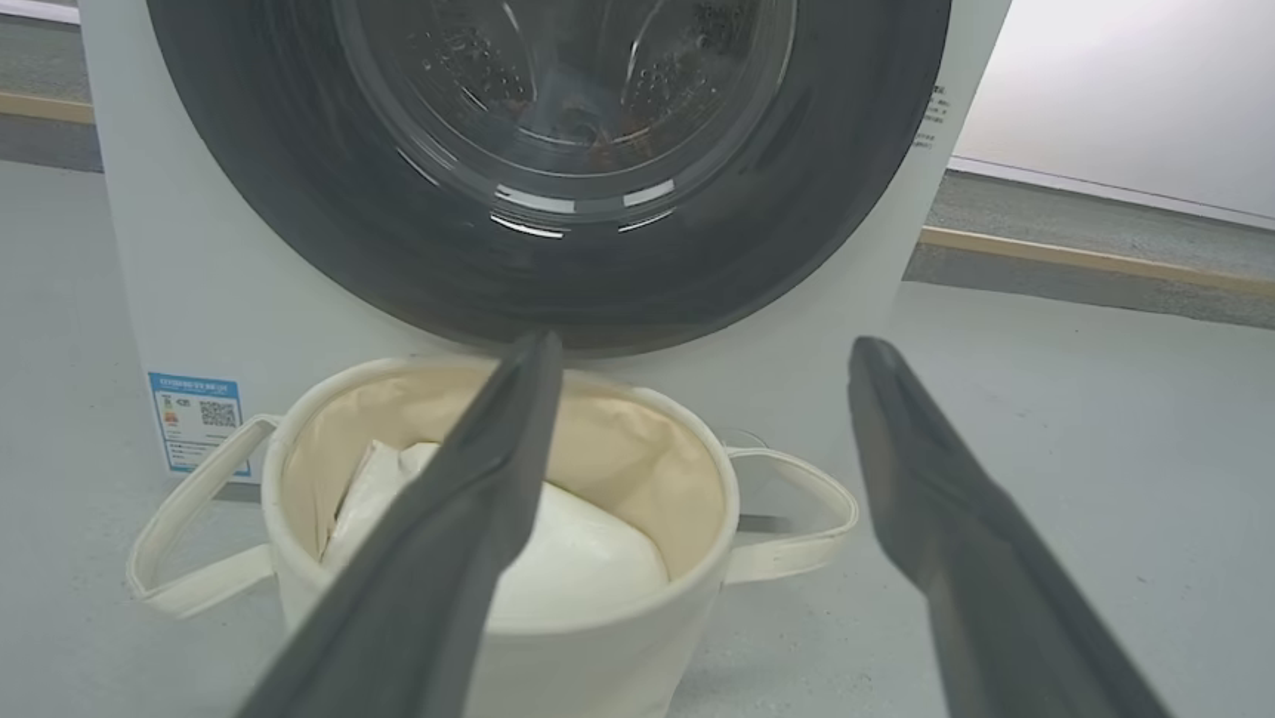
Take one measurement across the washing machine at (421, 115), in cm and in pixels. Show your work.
Physical size: about 58.3 cm
Edge pixels: (96, 115), (962, 115)
Size in the image = 962 - 96 = 866 px
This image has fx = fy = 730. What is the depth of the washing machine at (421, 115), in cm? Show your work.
Depth = focal length * physical size / size in the image = 730 * 58.3 / 866 = 49.1 cm
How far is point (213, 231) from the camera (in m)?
0.513
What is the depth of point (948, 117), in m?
0.537
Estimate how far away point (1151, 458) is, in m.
1.037
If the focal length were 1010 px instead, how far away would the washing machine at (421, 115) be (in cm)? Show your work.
Depth = focal length * physical size / size in the image = 1010 * 58.3 / 866 = 68.0 cm
